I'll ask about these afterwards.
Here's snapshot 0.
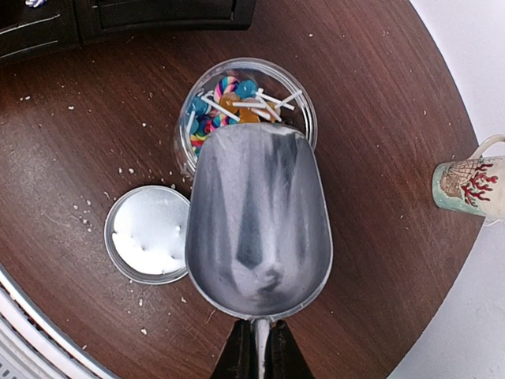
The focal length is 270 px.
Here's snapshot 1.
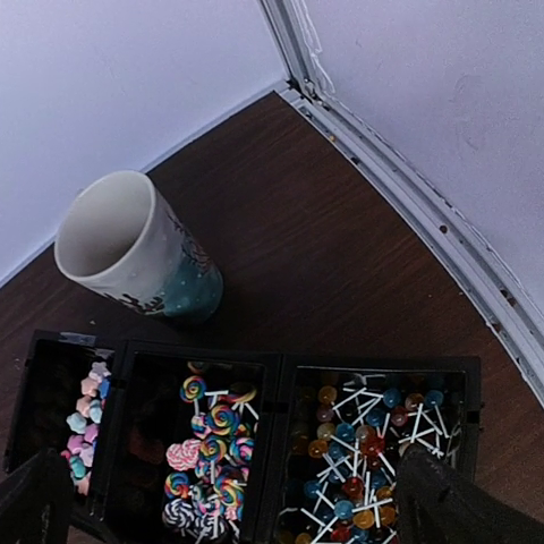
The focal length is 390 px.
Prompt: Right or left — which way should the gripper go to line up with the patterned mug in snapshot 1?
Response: Left.

